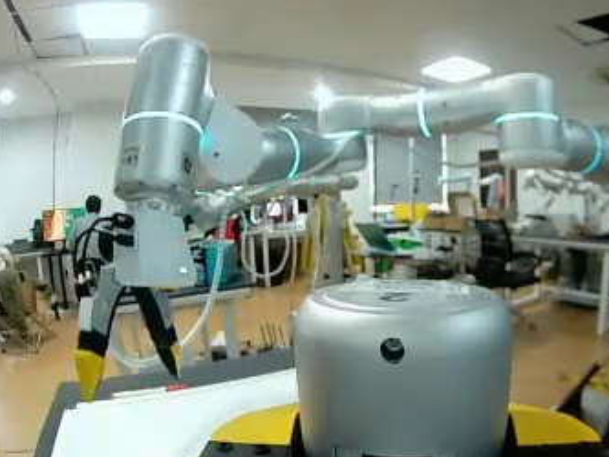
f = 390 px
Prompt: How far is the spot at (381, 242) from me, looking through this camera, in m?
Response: approximately 2.594 m

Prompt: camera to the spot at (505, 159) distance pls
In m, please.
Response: approximately 0.637 m

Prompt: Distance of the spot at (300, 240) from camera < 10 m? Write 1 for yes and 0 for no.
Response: 1

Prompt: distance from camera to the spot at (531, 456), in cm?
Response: approximately 6.2 cm

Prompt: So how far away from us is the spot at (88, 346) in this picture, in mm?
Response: approximately 324 mm

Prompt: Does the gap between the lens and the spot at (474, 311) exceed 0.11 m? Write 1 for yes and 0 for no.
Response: 0

